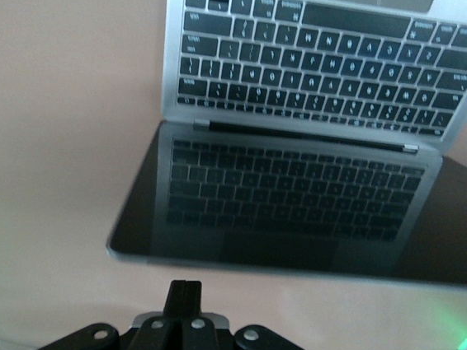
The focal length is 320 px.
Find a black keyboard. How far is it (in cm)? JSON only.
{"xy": [262, 55], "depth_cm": 28.4}
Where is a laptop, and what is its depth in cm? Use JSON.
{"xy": [313, 111], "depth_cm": 31.2}
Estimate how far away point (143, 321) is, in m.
0.127
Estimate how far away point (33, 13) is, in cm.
27.1
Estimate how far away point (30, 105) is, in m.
0.310
